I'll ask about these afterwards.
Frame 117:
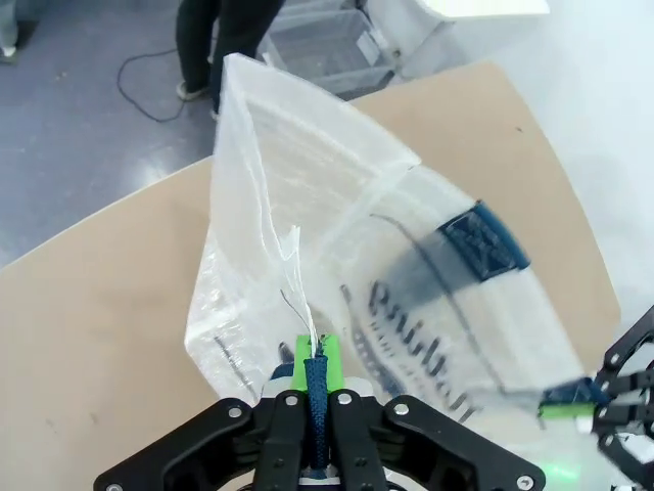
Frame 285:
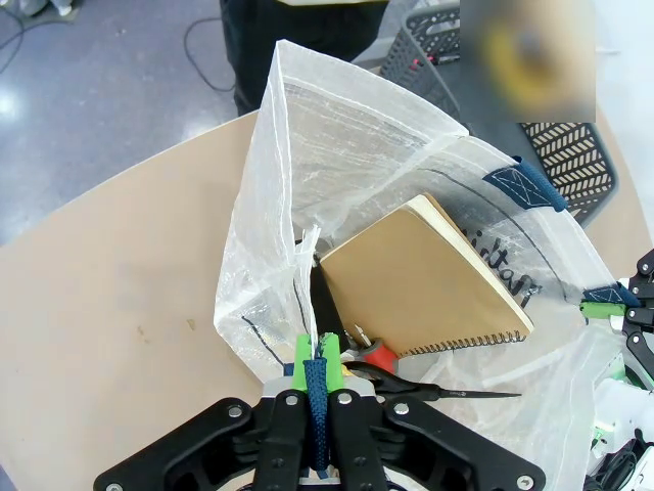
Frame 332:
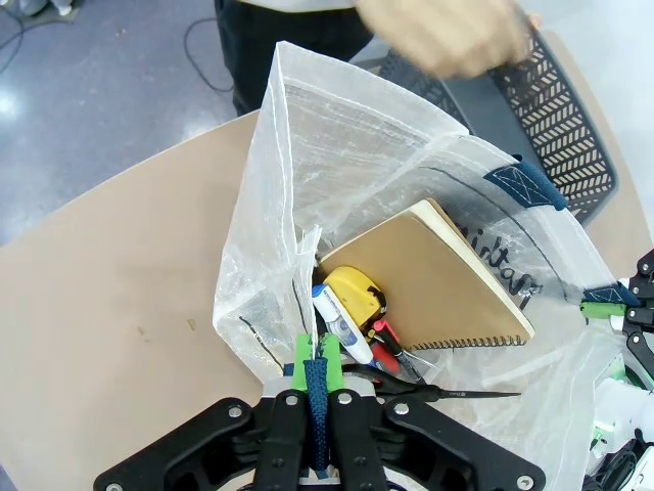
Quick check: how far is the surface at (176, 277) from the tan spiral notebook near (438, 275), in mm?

278 mm

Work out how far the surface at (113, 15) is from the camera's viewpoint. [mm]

1233 mm

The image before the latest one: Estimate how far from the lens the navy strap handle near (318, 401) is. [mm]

110 mm

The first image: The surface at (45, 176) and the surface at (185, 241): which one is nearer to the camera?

the surface at (185, 241)

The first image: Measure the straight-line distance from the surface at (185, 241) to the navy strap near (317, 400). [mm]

299 mm

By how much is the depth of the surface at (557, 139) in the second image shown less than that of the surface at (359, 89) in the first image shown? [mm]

1051 mm

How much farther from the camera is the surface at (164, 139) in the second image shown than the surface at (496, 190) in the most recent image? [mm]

1052 mm

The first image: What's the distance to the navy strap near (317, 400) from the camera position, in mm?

109 mm

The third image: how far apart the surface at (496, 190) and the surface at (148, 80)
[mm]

1467 mm

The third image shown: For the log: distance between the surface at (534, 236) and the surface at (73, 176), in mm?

1478 mm

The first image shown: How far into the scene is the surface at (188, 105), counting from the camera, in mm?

1289 mm

